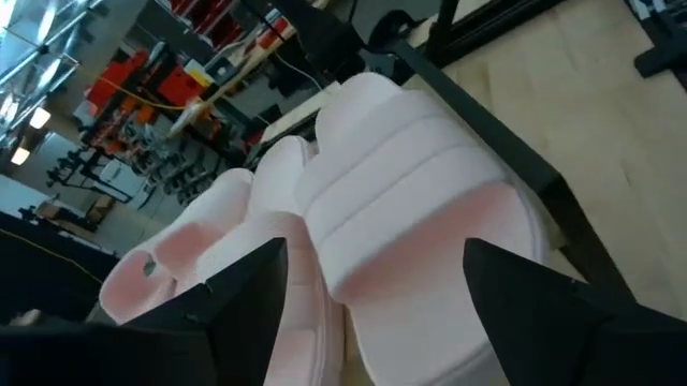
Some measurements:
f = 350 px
Is pixel (70, 98) at a shallower depth than pixel (543, 115)? Answer: No
Is pixel (129, 46) at a shallower depth than pixel (508, 202)? Answer: No
Is pixel (275, 295) at a shallower depth than pixel (142, 134)? Answer: Yes
Pixel (83, 162) is how far from the camera? A rough figure will do. Answer: Approximately 4.5 m
